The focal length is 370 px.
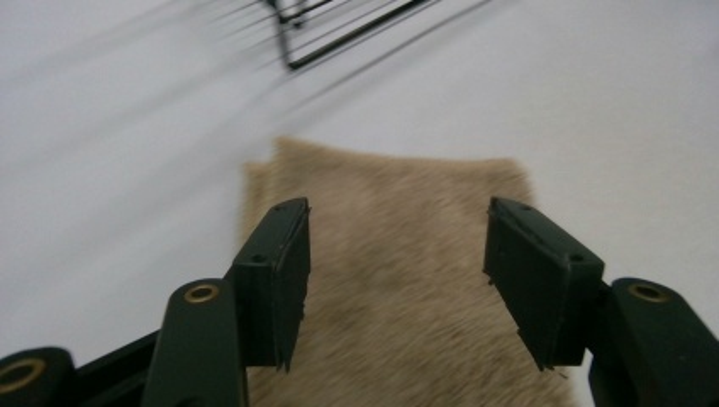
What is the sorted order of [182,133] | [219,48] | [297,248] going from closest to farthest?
[297,248], [182,133], [219,48]

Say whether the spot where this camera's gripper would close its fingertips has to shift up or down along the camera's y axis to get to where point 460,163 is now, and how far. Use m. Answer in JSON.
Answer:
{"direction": "up", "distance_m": 0.027}

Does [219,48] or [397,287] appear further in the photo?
[219,48]

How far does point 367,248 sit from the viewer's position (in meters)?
0.149

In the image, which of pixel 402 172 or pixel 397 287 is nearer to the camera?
pixel 397 287

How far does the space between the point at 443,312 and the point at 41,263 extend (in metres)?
0.169

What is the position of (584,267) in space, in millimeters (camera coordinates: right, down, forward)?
(42, 12, 68)

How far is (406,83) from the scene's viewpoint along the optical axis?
217mm

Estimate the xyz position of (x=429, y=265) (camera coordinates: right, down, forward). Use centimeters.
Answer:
(2.8, 2.4, 14.6)

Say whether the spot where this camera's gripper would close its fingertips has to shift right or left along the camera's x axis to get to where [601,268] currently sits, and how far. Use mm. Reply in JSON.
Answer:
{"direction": "right", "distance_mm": 35}

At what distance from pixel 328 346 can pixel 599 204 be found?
0.149m

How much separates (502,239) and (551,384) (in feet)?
0.241

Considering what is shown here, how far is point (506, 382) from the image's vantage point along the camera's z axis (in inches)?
5.01

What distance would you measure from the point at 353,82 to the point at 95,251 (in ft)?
0.509

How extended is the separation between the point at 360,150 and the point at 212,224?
8.1 cm

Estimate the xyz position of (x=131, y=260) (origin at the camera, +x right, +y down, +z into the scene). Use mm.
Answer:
(-99, 24, 159)

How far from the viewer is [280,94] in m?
0.209

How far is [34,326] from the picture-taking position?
0.144m

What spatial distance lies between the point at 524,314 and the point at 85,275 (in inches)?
6.67

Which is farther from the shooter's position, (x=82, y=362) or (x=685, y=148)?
(x=685, y=148)

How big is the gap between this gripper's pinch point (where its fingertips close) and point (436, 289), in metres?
0.043

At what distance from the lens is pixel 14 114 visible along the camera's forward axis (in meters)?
0.193

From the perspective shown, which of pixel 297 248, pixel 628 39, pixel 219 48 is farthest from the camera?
pixel 628 39

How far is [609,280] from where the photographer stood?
0.534ft

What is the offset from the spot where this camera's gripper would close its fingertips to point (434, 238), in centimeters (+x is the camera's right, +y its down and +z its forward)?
(2.1, 0.7, 3.9)

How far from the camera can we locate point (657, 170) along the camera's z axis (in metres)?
0.194

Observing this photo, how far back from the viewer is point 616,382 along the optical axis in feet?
0.204
